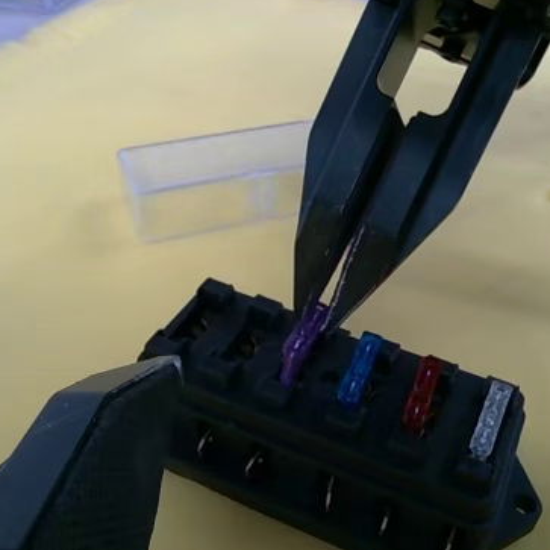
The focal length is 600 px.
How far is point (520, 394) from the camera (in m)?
0.132
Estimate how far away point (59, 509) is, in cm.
6.1
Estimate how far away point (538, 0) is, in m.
0.108
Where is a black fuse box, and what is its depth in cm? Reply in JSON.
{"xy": [406, 500], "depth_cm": 11.9}
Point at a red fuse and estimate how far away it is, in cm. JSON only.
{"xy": [415, 414], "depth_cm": 12.2}
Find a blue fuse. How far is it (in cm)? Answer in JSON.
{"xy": [352, 387], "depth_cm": 12.4}
